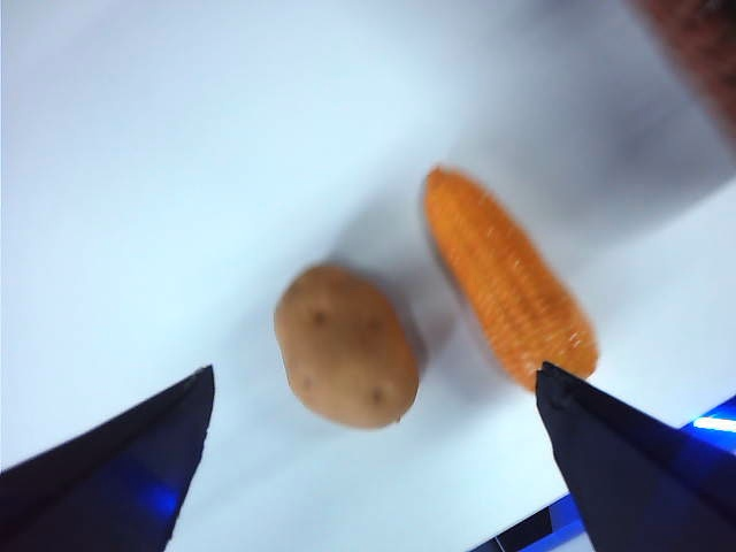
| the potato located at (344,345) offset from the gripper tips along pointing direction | 0.10 m. |
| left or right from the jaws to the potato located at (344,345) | Left. |
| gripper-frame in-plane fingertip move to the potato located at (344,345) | Left by 0.02 m / down by 0.05 m. |
